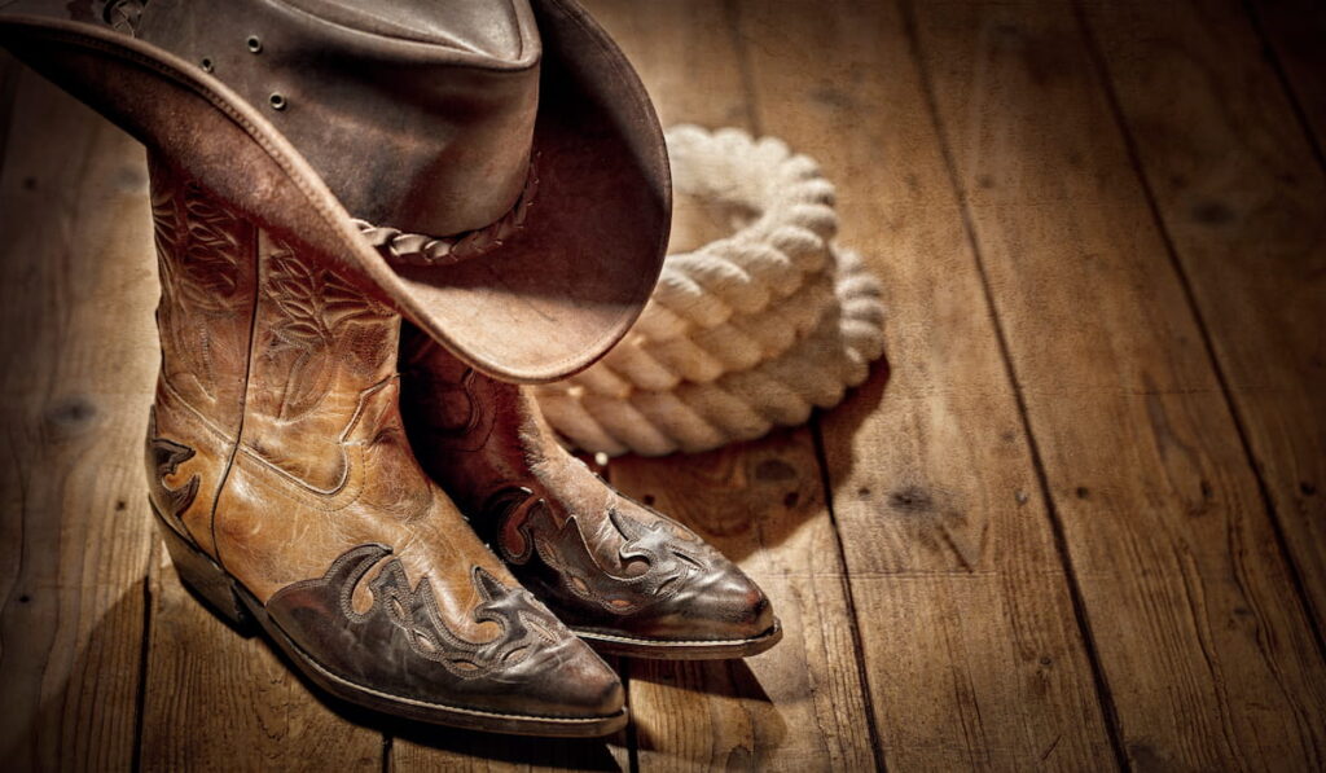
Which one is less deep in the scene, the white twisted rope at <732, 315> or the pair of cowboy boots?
pair of cowboy boots
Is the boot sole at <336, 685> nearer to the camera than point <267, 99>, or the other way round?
point <267, 99>
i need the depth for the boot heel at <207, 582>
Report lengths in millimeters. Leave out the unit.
1120
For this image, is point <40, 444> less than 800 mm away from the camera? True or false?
false
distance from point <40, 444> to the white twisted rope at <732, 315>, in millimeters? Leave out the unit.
425
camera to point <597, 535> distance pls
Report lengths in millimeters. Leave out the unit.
1124
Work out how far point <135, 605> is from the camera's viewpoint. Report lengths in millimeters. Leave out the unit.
1141
